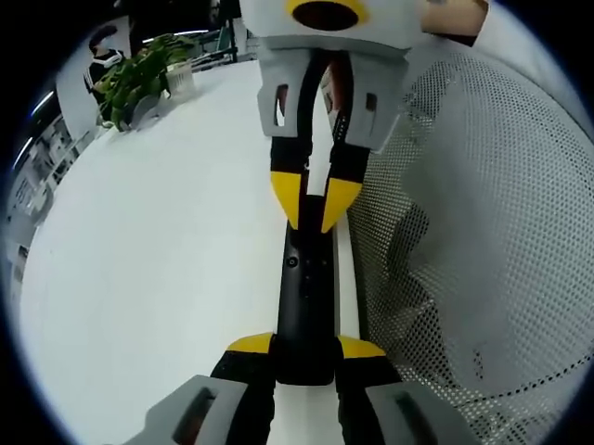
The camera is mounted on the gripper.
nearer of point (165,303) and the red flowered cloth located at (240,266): not visible
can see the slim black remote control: true
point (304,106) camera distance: 10.0cm
